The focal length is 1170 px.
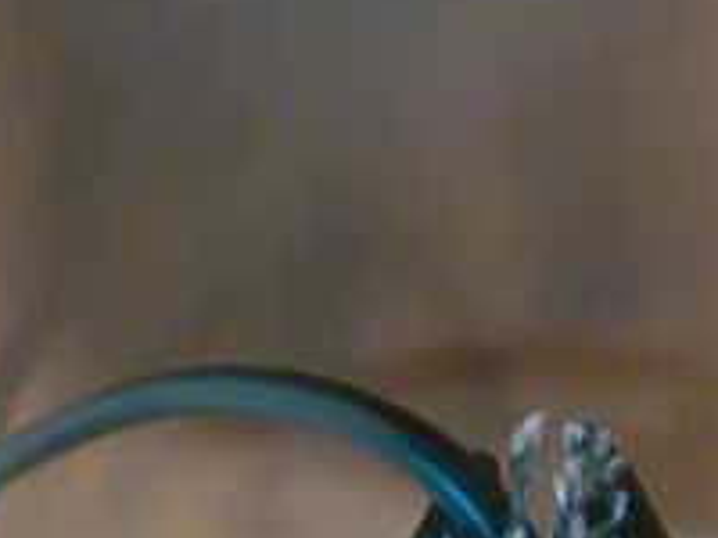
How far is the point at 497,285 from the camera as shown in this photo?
0.103 meters

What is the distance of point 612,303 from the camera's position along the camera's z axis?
0.328ft

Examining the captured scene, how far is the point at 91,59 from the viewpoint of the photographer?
0.110 m

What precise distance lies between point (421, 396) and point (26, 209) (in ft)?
0.139

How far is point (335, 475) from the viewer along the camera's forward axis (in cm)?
11.3

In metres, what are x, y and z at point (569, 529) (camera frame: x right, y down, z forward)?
(0.015, 0.018, 0.081)

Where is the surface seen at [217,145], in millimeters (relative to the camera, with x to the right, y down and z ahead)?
(-13, -11, 109)

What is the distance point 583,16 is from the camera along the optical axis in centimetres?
9.4

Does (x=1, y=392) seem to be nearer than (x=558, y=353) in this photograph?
No

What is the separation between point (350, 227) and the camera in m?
0.107

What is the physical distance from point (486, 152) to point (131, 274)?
0.123ft

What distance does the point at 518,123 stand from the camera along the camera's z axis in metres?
0.098

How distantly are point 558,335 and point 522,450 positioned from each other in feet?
0.038

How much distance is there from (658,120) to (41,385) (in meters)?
0.068

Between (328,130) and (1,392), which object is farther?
(1,392)

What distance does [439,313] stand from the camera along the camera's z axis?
10.6 centimetres

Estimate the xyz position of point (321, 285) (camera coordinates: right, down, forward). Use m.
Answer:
(-0.003, 0.001, 0.109)

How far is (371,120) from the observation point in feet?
0.337

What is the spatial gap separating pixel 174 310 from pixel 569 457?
4.0 centimetres
